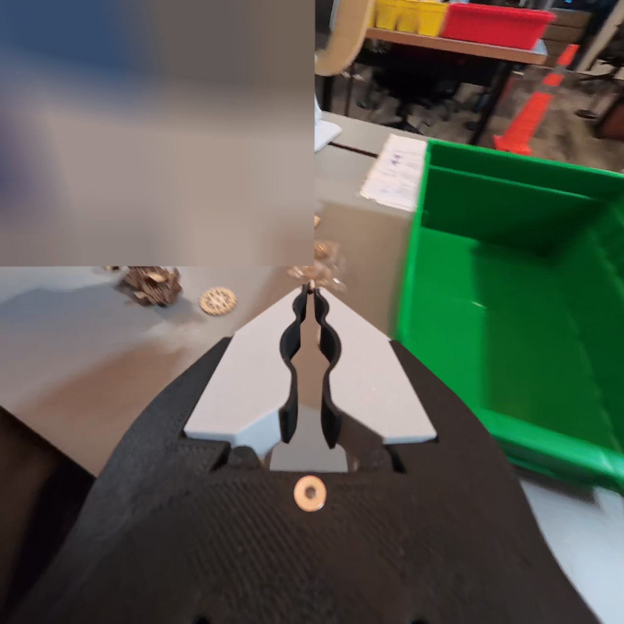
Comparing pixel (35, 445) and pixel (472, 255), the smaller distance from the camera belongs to pixel (35, 445).
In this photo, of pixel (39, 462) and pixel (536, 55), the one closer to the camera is pixel (39, 462).
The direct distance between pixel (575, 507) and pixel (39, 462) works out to 0.36 m.
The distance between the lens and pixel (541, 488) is 0.18 m.
